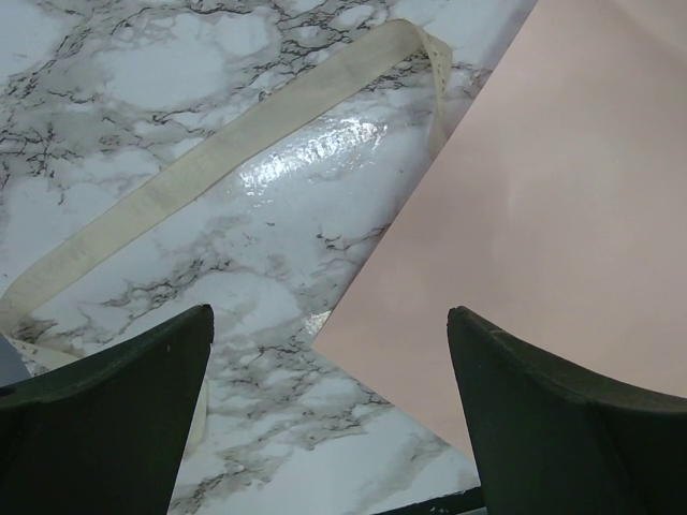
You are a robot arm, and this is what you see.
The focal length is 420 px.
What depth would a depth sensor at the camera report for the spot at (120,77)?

26.0 cm

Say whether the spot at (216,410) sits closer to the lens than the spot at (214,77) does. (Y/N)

N

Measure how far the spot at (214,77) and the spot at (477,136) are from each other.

16.4 cm

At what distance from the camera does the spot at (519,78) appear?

24.0 cm

